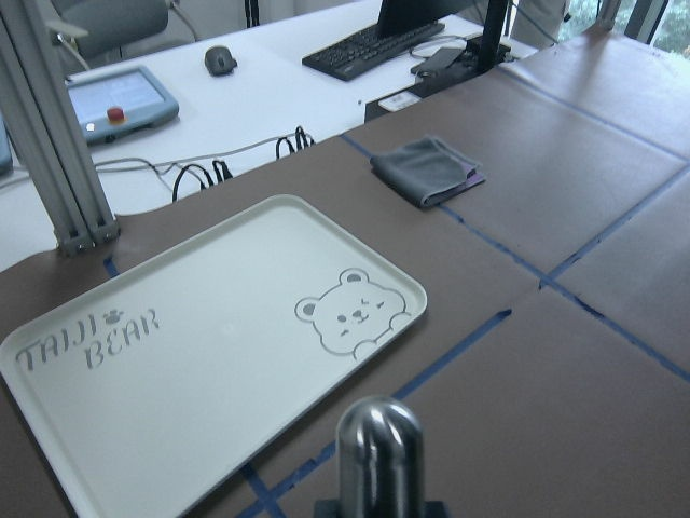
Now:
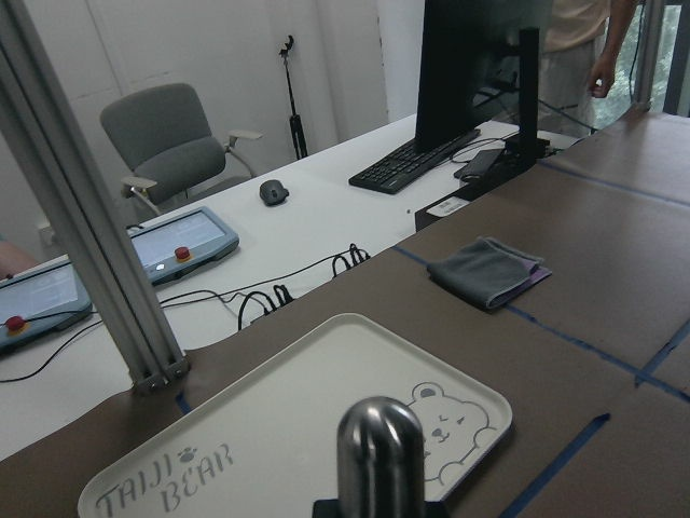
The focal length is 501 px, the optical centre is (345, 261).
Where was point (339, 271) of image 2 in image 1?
[282, 154]
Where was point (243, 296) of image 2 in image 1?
[179, 168]
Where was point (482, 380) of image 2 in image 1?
[405, 271]
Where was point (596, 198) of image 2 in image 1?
[542, 111]
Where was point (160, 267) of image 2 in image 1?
[89, 127]
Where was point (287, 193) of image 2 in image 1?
[235, 64]
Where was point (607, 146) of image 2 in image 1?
[564, 61]
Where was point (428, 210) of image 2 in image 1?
[380, 103]
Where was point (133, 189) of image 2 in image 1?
[59, 36]
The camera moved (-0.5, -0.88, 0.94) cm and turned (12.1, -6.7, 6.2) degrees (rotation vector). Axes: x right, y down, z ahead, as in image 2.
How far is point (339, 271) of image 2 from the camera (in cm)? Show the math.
Same point in image 1: (282, 154)
Lens distortion: small
With the camera's turn undone = (282, 154) rotated by (-12.1, 6.7, -6.2) degrees = (337, 266)
Shift in y = 266 - 271 = -5 px, too small to triangulate
Depth ≈ 93.1 cm
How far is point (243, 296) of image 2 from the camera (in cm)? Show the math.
Same point in image 1: (179, 168)
Lens distortion: small
With the camera's turn undone = (179, 168) rotated by (-12.1, 6.7, -6.2) degrees = (241, 290)
Shift in y = 290 - 296 = -6 px, too small to triangulate
Depth ≈ 93.5 cm
